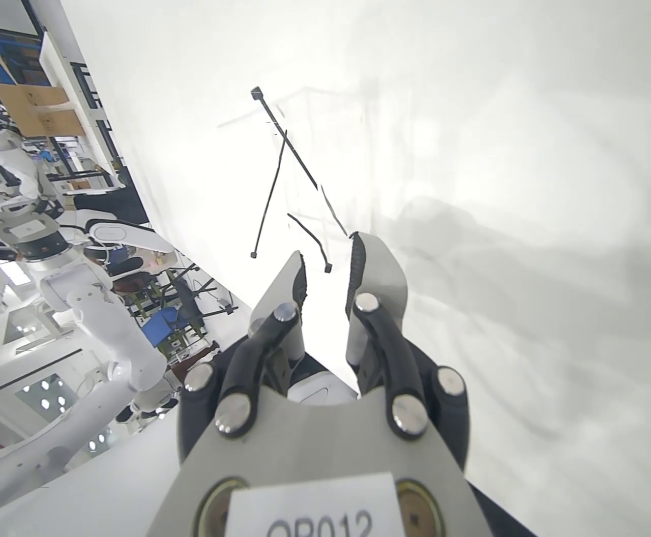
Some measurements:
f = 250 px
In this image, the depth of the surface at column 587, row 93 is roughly 7.8 centimeters.
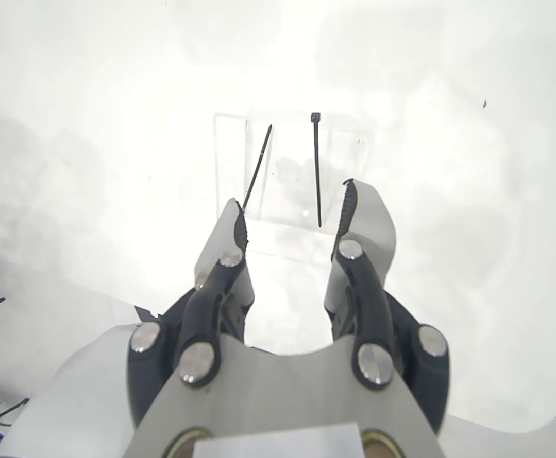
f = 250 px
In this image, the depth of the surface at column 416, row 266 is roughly 18.8 centimeters.
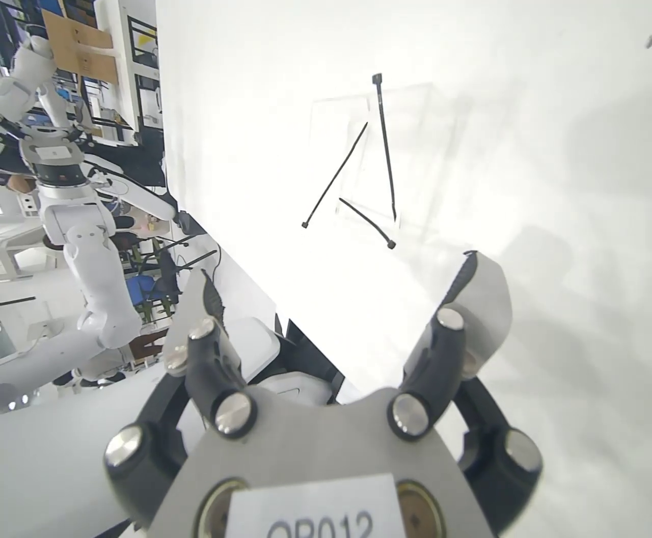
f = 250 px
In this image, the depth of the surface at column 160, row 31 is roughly 48.9 centimeters.
